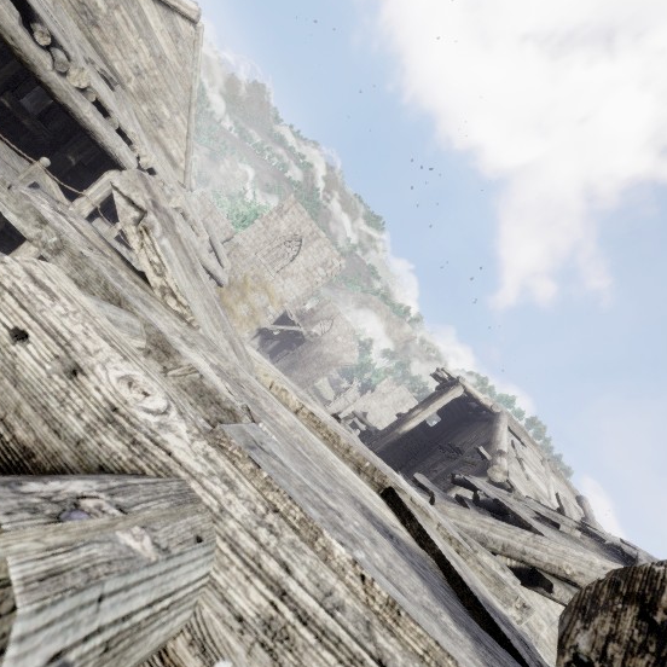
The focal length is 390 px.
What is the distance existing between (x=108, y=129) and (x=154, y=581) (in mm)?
11124

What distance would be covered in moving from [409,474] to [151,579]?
65.6 feet

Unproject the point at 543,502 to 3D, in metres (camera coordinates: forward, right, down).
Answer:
(12.94, 6.92, 5.64)

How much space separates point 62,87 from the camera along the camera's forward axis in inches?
310

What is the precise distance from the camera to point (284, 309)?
26.5 meters

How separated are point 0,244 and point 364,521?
47.2 ft

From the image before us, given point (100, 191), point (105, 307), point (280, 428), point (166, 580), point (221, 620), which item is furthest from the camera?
point (100, 191)

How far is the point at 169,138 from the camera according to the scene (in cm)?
1287

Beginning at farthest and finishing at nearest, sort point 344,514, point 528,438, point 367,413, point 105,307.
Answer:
1. point 367,413
2. point 528,438
3. point 105,307
4. point 344,514

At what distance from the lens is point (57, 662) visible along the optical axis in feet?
1.17

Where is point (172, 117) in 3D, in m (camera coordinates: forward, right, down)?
(12.46, -5.17, -6.83)

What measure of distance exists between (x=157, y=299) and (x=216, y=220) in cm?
2858

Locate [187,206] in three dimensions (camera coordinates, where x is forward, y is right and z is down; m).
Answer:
(14.07, -5.33, -4.59)

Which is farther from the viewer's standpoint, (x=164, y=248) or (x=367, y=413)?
(x=367, y=413)

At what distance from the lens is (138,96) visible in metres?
11.4

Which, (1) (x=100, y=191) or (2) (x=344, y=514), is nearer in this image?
(2) (x=344, y=514)

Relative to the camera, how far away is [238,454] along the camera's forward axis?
2.87 ft

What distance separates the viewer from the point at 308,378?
49.4 metres

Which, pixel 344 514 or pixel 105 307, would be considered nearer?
pixel 344 514

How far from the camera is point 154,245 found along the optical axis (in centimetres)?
193

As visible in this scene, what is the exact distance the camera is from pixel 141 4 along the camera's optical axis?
32.7 feet

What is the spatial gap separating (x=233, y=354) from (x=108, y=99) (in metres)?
10.0

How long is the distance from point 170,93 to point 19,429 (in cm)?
1414
